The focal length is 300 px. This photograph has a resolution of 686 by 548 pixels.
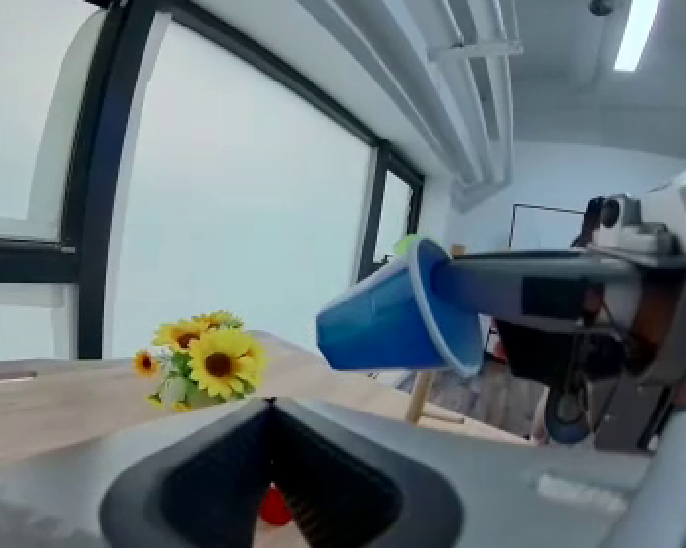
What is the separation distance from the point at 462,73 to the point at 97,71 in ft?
5.204

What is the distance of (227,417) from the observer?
0.091 m

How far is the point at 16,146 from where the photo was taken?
1.361ft

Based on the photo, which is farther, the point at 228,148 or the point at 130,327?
the point at 228,148

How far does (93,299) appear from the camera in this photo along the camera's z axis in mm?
612

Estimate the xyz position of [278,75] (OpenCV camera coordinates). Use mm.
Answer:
(-235, -836, 1070)

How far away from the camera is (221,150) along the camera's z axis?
96.9cm

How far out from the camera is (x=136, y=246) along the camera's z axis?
78.0 cm

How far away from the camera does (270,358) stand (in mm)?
725

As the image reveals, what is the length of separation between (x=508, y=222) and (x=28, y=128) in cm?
369.0

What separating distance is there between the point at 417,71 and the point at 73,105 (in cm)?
156.1

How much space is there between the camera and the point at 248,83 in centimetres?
99.3

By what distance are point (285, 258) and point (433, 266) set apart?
1285 mm

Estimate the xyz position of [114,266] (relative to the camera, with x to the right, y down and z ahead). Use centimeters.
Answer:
(-66.7, -1.3, 71.0)

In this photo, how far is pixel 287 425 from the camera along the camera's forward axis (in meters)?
0.100

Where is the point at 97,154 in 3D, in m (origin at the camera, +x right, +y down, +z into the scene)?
(-0.604, -0.304, 0.541)

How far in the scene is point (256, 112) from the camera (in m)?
1.064

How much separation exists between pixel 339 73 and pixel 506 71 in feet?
2.803

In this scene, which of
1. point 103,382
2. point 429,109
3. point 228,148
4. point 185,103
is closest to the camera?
point 103,382

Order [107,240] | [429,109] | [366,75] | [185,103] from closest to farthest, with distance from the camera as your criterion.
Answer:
[107,240] → [185,103] → [366,75] → [429,109]

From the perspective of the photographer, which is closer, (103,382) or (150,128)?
(103,382)

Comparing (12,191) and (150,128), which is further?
(150,128)

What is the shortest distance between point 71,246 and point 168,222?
340 millimetres
